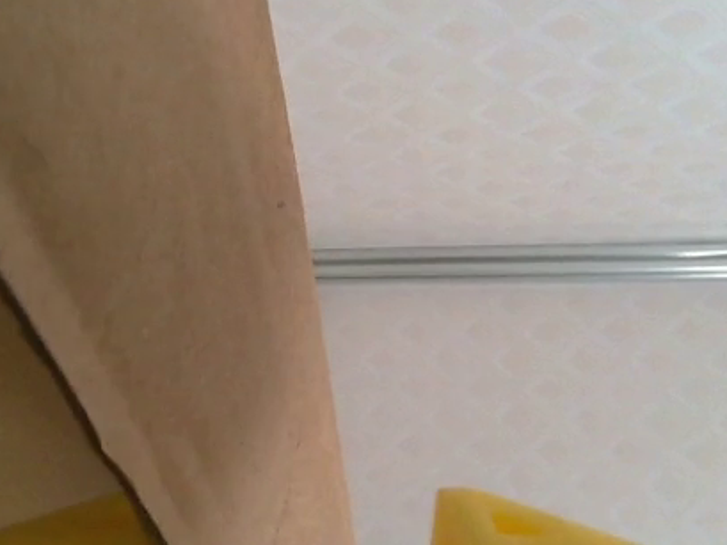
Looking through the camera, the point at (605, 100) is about 55.0 cm away.
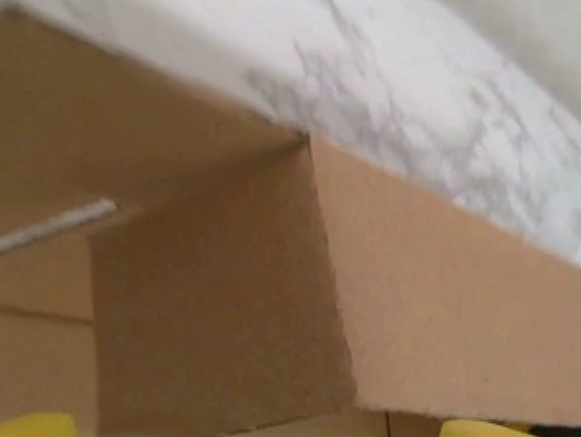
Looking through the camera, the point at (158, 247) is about 15.6 cm away.
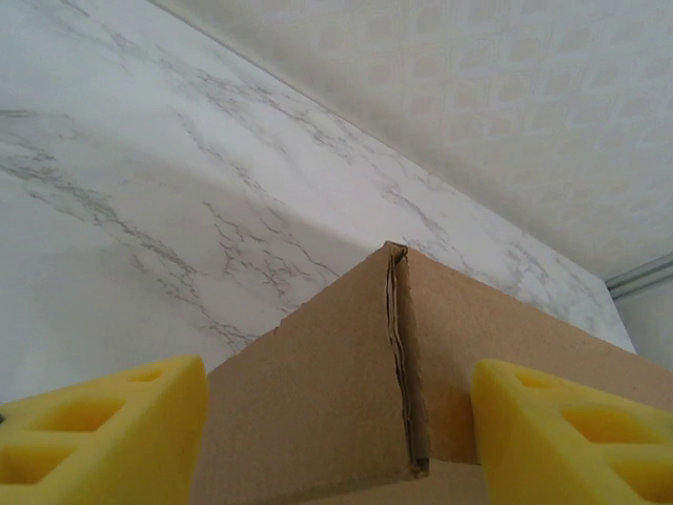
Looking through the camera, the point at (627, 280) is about 74.7 cm away.
